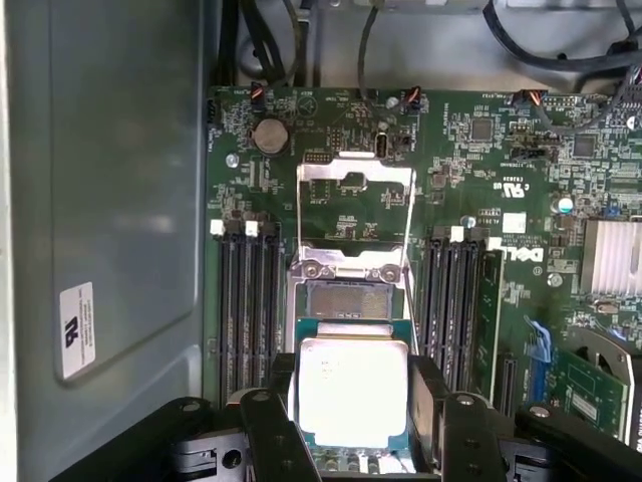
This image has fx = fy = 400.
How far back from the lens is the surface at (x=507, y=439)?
4 in
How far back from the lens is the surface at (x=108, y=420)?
6 in
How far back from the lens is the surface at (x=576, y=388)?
8 in
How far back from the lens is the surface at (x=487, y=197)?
9 in
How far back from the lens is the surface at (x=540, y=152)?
9 in
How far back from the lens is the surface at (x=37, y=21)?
4 in
